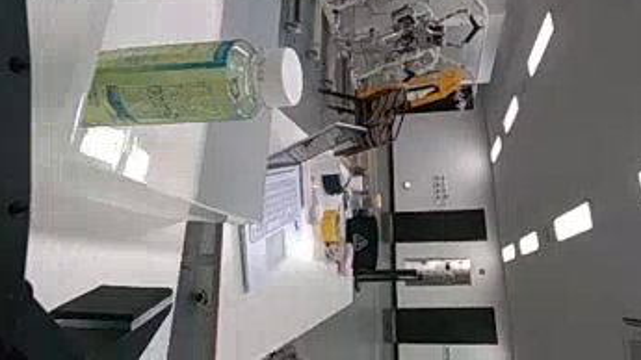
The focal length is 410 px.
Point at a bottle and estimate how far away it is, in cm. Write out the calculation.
Pixel: (186, 84)
Opposite edges: (189, 43), (193, 121)
Span in pixels = √((193 − 189)² + (121 − 43)²) = 78 px
Real span ≈ 5.2 cm
Distance = focal length × real span ÷ span in pixels = 410 × 5.2 ÷ 78 = 27.3 cm
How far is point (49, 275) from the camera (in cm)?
29.0
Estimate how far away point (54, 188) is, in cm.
29.1
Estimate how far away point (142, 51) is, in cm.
27.3
